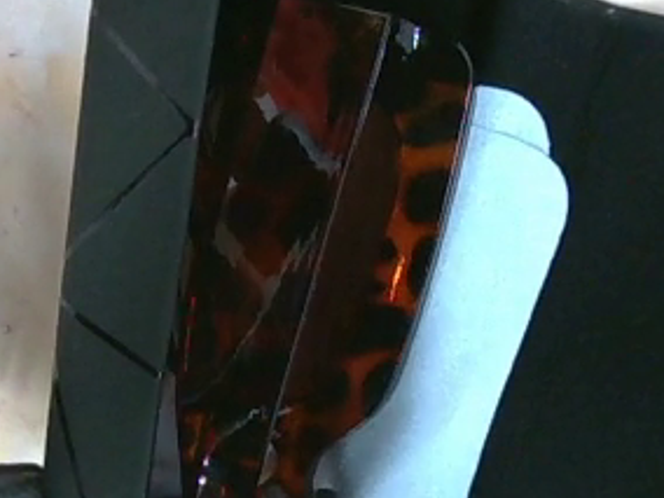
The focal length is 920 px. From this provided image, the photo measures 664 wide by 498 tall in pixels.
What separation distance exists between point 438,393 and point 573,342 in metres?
0.023

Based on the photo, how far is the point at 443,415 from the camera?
14.5 cm

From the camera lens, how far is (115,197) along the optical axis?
120mm

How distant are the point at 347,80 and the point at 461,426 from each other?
0.058 metres

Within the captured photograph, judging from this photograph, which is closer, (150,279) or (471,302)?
(150,279)

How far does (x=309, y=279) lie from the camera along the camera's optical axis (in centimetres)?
13.3

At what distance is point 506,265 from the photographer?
0.464 ft

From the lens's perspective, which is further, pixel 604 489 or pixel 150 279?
pixel 604 489

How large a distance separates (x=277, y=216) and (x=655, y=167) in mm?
56

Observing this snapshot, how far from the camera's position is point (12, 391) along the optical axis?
0.158m

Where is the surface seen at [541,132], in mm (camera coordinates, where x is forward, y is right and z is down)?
(139, 31, -17)

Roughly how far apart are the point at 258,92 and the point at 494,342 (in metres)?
0.053

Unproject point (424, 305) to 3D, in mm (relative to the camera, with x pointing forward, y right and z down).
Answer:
(139, 14, 9)

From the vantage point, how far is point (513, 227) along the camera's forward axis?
0.459ft

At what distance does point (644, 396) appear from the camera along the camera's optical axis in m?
0.137

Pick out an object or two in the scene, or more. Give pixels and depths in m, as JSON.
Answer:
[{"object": "pale cloth", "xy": [480, 326], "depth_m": 0.143}]

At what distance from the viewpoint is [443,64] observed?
0.434 feet
